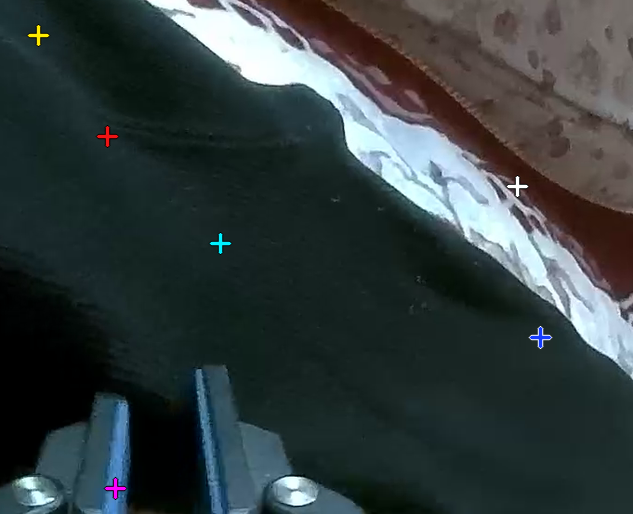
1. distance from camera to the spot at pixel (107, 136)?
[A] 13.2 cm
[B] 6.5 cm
A
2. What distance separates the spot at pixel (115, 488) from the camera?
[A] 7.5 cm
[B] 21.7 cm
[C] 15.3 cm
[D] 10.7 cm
A
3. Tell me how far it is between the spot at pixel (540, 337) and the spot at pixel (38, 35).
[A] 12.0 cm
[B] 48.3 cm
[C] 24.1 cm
C
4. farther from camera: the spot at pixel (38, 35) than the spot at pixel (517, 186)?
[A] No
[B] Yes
A
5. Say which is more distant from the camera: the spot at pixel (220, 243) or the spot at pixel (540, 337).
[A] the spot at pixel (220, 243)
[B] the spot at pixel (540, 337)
B
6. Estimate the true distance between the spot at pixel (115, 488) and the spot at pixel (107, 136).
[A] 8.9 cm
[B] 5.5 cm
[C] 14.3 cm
A
